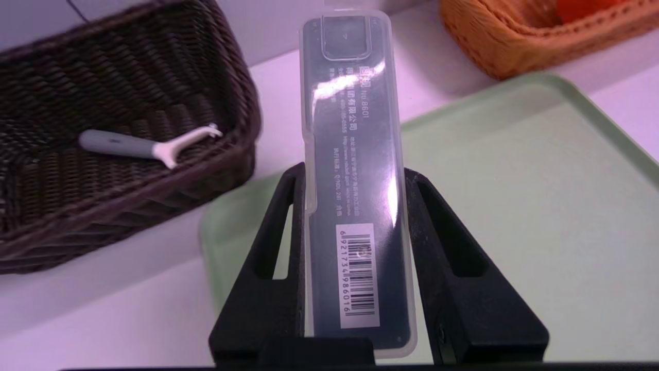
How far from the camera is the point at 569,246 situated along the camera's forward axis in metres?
0.261

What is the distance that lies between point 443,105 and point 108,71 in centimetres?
33.9

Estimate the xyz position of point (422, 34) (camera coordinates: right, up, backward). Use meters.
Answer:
(0.113, 0.184, -0.397)

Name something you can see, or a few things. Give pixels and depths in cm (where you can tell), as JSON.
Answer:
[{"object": "clear plastic case", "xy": [355, 170]}, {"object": "brown basket", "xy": [216, 67]}, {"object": "floss pick", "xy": [150, 144], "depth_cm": 32.4}]

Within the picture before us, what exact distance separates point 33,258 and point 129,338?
0.104m

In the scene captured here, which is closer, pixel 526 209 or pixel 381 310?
pixel 381 310

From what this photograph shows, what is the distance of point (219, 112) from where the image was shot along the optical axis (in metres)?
0.364

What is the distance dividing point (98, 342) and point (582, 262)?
15.63 inches

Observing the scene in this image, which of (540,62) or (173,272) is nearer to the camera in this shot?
(173,272)

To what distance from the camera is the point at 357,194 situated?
0.153 m

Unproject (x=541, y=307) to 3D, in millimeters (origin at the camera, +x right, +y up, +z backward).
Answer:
(158, -89, -243)

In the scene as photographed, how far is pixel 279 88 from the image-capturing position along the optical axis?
1.271 feet

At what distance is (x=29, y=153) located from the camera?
1.170ft

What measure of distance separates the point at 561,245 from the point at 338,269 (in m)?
0.215

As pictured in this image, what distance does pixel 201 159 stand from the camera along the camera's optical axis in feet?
0.739

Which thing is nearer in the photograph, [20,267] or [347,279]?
[347,279]

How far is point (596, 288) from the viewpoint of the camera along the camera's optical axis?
245mm

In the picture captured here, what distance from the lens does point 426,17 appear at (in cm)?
41.0
